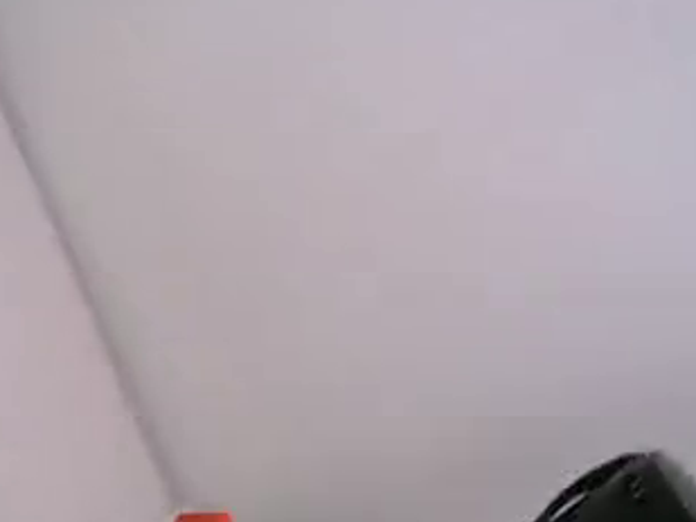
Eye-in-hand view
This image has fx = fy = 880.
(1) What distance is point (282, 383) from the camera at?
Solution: It's 95.8 cm away.
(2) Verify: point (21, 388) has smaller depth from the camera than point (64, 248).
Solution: yes
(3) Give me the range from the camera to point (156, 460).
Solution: 97.6 cm.
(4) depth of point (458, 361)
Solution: Maybe 94.9 cm.
